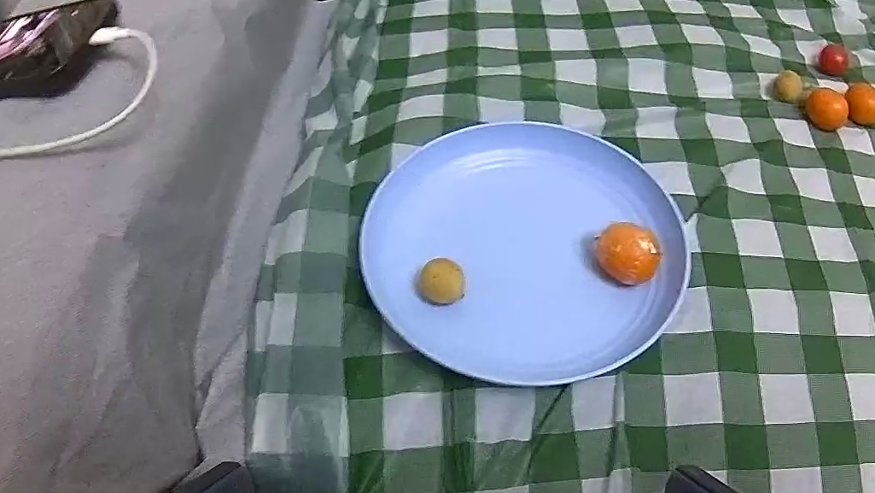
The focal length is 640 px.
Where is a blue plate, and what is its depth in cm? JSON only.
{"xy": [516, 202], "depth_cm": 41.0}
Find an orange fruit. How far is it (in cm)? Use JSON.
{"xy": [625, 249], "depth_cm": 36.3}
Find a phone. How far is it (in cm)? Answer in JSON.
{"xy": [37, 51], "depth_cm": 27.1}
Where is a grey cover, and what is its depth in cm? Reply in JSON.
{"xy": [32, 341], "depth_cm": 22.7}
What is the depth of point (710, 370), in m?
0.347
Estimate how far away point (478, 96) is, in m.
0.445
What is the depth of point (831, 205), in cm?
40.9
